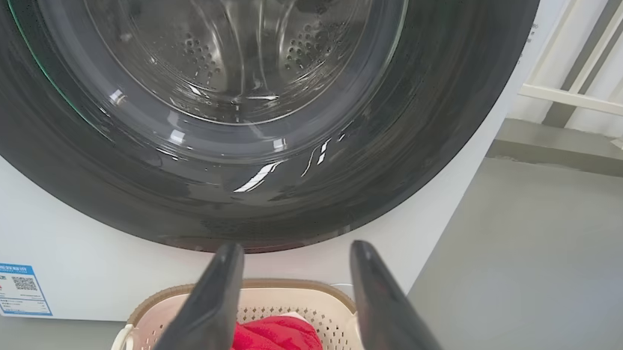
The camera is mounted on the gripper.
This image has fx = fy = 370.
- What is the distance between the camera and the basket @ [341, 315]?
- 49.6 centimeters
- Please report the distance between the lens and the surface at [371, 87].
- 39.5 centimeters
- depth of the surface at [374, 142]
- 40.5 centimeters
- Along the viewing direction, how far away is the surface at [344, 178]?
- 41.2 centimeters
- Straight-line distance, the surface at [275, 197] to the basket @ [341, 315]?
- 21.2 centimeters
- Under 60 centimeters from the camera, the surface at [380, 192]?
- yes
